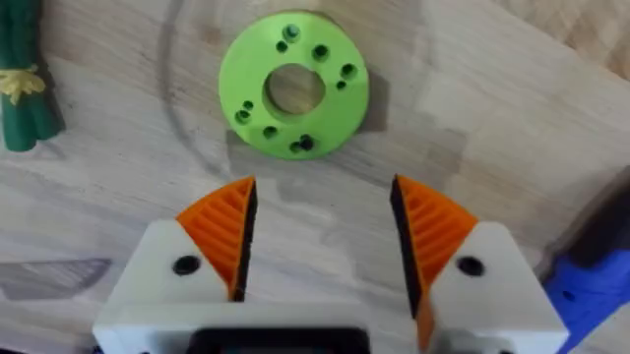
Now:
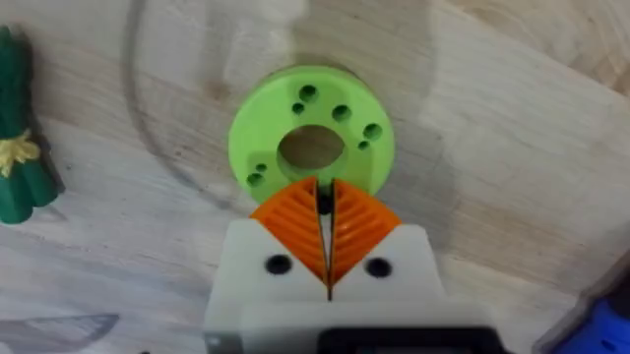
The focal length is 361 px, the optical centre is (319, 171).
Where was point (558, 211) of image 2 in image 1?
[522, 164]
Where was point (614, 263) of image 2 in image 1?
[575, 217]
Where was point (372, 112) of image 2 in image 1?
[348, 53]
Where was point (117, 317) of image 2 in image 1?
[109, 262]
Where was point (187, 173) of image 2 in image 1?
[180, 115]
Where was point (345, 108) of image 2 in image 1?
[324, 49]
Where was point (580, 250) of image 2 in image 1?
[543, 203]
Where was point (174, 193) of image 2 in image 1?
[168, 134]
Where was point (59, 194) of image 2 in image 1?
[60, 131]
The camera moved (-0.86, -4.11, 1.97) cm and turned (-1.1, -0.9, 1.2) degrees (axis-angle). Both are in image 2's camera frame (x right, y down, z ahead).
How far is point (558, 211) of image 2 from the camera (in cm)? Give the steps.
Same point in image 1: (522, 164)
Lens distortion: small
Without the rotation = (522, 164) rotated by (1.1, 0.9, -1.2) degrees = (529, 153)
Disparity in y = 153 - 211 = -58 px
Pixels from centre = 153 - 171 = -18 px
Depth = (focal length * move down - pixels from centre * move ahead) / disparity = (361 * (-4.11) - (-18) * 1.97) / (-58) = (-1483.71 - (-35.46)) / (-58) = -1448.25 / (-58) = 25.0 cm
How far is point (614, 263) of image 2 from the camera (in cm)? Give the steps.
Same point in image 1: (575, 217)
Lens distortion: small
Without the rotation = (575, 217) rotated by (1.1, 0.9, -1.2) degrees = (584, 205)
Disparity in y = 205 - 263 = -58 px
Pixels from centre = 205 - 171 = 34 px
Depth = (focal length * move down - pixels from centre * move ahead) / disparity = (361 * (-4.11) - 34 * 1.97) / (-58) = (-1483.71 - 66.98) / (-58) = -1550.69 / (-58) = 26.7 cm
